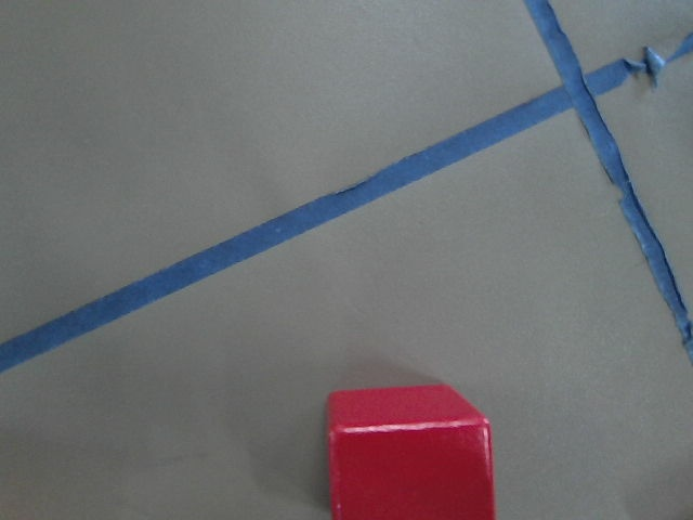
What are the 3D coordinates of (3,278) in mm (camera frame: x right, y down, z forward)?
(-133, 6, 194)

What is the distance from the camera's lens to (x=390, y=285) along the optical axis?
0.202 m

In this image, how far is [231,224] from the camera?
200 mm

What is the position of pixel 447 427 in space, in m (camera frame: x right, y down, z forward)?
(0.031, 0.050, 0.153)

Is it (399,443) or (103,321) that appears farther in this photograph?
(103,321)

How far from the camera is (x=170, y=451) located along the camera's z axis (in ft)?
0.645

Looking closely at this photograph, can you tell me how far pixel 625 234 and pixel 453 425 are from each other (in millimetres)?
116

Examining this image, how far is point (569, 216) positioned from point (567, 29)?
0.077 metres

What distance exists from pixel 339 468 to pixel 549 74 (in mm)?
173

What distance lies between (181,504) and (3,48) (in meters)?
0.192

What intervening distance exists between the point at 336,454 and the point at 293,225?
0.089 meters

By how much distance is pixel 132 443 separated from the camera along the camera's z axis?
7.71 inches

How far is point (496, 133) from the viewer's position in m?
0.206

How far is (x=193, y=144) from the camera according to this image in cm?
19.9

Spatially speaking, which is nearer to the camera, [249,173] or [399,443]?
[399,443]

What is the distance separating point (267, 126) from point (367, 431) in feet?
0.401

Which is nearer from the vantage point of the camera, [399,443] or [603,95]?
[399,443]

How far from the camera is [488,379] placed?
0.204 m

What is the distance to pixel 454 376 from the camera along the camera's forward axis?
203mm

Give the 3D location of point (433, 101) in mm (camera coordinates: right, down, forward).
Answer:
(35, -66, 205)

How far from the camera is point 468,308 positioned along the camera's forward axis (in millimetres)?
204
